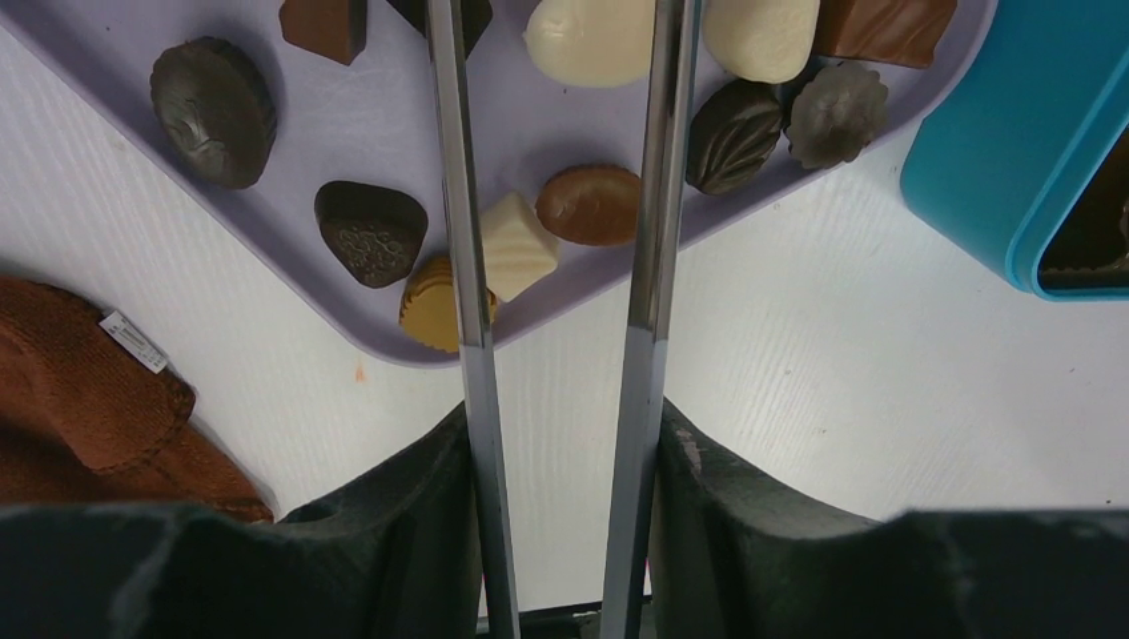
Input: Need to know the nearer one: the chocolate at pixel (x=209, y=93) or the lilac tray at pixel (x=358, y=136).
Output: The chocolate
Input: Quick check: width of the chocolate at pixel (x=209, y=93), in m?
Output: 0.026 meters
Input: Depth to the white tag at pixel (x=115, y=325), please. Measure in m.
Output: 0.186 meters
